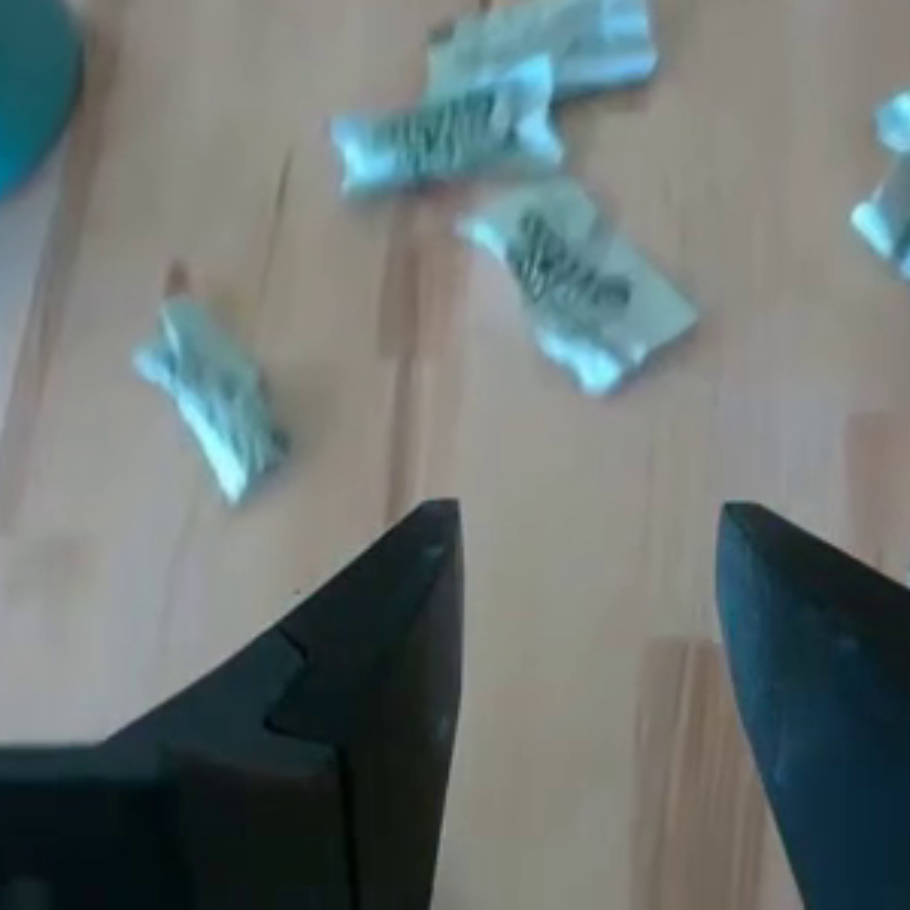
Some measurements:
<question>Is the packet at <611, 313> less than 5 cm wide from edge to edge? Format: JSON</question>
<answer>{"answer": true}</answer>
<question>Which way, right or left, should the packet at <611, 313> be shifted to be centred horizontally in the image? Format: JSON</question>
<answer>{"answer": "left"}</answer>
